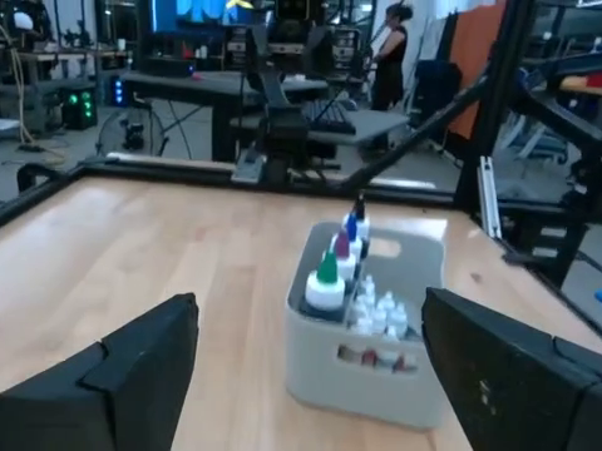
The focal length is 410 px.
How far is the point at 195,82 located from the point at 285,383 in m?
1.057

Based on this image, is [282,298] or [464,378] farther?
[282,298]

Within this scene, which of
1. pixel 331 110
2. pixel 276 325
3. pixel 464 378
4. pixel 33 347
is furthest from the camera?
pixel 331 110

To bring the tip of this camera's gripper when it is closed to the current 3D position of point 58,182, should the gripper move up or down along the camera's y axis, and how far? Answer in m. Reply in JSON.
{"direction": "up", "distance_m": 0.094}

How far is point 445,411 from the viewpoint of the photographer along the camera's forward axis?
30.0 centimetres

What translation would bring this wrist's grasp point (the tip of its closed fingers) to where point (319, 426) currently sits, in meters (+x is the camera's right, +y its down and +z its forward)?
(0.011, 0.125, 0.183)

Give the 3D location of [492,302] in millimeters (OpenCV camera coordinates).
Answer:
(222, 90, 490)

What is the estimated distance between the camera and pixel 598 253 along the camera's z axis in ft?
8.765

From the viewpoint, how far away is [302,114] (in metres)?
0.744

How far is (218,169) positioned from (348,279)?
551mm

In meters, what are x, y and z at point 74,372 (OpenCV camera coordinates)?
(-0.036, 0.023, 0.060)

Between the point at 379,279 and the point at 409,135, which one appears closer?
the point at 379,279

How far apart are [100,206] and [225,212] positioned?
19.6 centimetres

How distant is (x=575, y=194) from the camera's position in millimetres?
806

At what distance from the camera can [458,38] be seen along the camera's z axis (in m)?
4.499

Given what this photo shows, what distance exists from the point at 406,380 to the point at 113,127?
11.472ft

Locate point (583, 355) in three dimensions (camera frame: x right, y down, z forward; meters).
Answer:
(0.047, 0.022, 0.071)

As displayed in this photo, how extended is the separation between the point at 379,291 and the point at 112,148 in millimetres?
3255

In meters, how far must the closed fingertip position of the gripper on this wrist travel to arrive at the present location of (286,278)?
0.377

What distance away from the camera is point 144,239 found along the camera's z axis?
52.9 cm

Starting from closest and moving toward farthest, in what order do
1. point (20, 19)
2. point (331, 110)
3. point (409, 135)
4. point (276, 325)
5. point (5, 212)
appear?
point (276, 325) < point (5, 212) < point (409, 135) < point (331, 110) < point (20, 19)

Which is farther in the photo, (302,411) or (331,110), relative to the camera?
(331,110)

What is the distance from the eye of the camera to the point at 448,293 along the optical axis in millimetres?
102

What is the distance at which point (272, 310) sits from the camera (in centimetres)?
42.0

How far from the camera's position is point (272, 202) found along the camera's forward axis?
2.348ft

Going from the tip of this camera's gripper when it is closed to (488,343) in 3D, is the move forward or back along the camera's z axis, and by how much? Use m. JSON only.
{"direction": "back", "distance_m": 0.029}

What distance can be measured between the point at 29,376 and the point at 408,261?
369 millimetres
